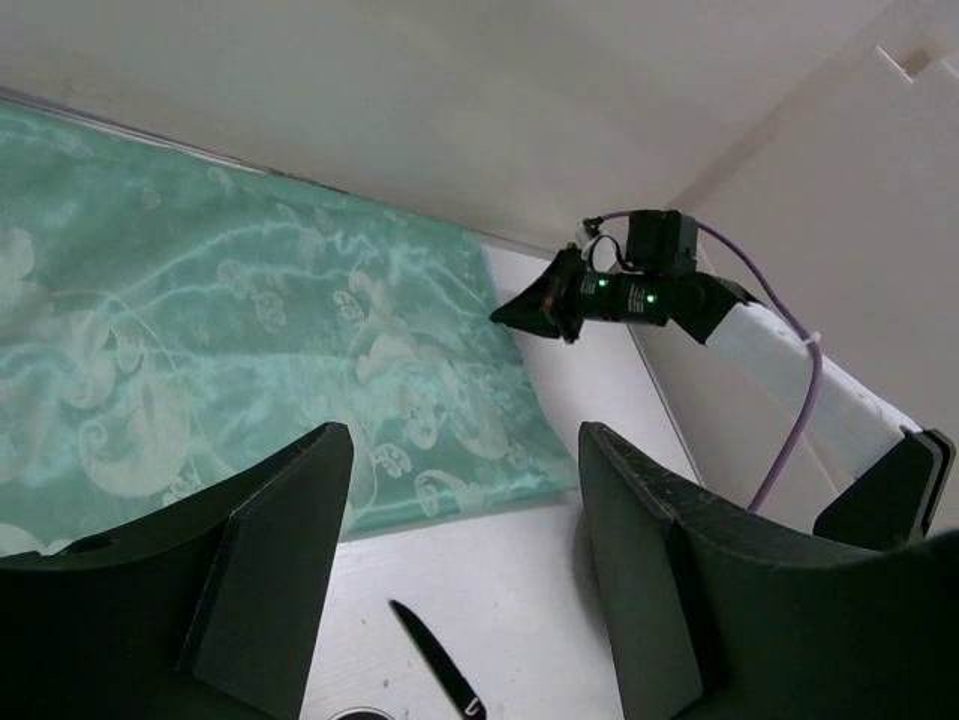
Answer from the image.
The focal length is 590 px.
Compared with the fingertips, the cloth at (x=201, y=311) sits off to the side by twenty-three centimetres to the left.
Straight-line range from the fingertips to the knife: thirty-nine centimetres.
Along the tool axis, the cloth sits beyond the tool tip by twenty-seven centimetres.
